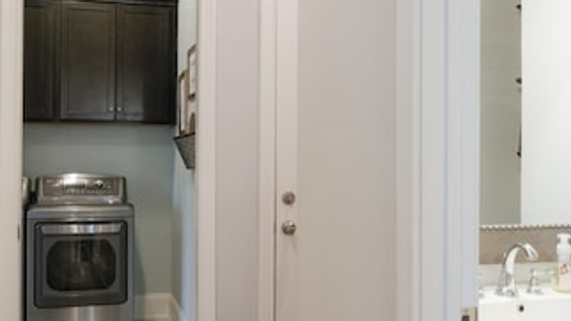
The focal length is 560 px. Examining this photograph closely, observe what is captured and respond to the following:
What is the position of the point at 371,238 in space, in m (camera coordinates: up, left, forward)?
(-0.16, -0.17, 1.19)

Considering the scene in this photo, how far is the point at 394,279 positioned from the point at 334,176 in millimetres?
353

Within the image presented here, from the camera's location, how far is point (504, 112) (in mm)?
2005

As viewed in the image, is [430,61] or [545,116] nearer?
[430,61]

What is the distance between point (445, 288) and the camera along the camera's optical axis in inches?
39.9

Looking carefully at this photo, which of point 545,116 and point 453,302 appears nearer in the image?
point 453,302

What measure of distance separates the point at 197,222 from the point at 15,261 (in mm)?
782

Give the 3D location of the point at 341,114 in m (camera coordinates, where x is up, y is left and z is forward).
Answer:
(0.11, -0.13, 1.34)

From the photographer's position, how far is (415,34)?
1.01 m

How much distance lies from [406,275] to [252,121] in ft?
5.21

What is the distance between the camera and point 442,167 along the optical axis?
1.01 metres

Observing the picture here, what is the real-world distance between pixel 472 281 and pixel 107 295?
2.90m

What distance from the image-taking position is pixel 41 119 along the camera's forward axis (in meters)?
3.70

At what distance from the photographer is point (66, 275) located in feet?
11.1

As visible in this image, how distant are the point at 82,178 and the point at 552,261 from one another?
2.91 m

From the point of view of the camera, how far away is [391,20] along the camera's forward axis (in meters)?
1.10

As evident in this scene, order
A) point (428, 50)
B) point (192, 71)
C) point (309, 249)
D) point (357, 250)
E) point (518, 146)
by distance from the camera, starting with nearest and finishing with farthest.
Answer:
point (428, 50), point (357, 250), point (309, 249), point (518, 146), point (192, 71)

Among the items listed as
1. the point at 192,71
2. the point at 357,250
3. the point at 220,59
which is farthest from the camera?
the point at 192,71

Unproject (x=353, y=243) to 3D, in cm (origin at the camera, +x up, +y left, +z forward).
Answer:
(-19, -15, 128)

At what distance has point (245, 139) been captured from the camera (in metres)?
2.53

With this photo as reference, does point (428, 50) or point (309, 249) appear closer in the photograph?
point (428, 50)

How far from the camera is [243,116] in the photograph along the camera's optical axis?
2.52 metres

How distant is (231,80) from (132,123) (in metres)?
1.67
